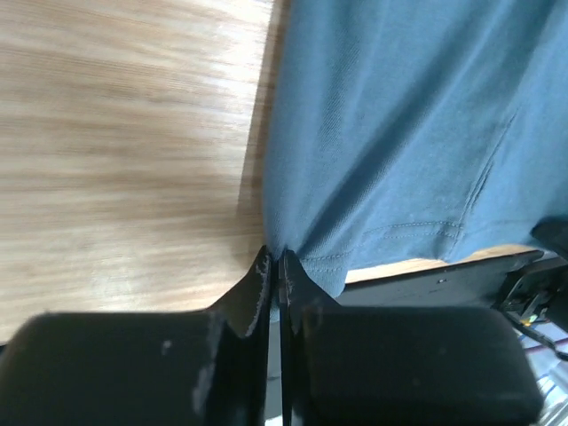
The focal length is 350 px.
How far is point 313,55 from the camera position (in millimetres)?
114

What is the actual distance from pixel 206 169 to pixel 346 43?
64 millimetres

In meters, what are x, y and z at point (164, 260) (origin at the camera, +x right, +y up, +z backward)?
(-0.047, -0.018, -0.135)

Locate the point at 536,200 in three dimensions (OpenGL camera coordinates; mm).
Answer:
(163, 10, -223)

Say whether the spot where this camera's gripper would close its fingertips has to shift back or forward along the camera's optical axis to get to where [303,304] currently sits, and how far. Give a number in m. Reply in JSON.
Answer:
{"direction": "back", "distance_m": 0.062}

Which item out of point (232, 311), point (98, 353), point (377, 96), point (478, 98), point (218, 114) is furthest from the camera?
point (478, 98)

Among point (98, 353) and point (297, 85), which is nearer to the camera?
point (98, 353)

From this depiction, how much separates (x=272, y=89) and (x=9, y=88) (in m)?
0.073

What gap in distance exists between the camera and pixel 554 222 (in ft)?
0.795

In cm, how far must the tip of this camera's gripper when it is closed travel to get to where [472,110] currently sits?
11.1

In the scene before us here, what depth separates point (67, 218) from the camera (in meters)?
0.110

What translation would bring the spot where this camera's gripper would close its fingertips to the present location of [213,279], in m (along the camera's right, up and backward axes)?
(-0.028, -0.010, -0.002)

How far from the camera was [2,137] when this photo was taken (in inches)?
3.60

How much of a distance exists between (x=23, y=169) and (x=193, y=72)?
0.056m

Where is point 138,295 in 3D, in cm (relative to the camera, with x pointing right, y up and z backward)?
(-5.8, -3.2, -13.8)

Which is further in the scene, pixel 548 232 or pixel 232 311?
pixel 548 232

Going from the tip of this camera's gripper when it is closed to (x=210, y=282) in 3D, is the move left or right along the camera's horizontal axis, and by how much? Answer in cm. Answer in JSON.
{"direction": "left", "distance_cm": 2.9}

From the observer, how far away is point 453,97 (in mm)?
150

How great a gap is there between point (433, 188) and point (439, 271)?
86 millimetres

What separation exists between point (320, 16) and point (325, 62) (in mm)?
14

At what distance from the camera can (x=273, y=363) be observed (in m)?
0.198

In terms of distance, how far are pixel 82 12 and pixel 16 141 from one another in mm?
39

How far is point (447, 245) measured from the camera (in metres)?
0.195

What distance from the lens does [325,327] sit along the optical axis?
0.035m

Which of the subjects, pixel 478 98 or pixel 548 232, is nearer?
pixel 478 98

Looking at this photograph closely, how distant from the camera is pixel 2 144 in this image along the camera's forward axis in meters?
0.092

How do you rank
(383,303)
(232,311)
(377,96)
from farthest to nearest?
(383,303), (377,96), (232,311)
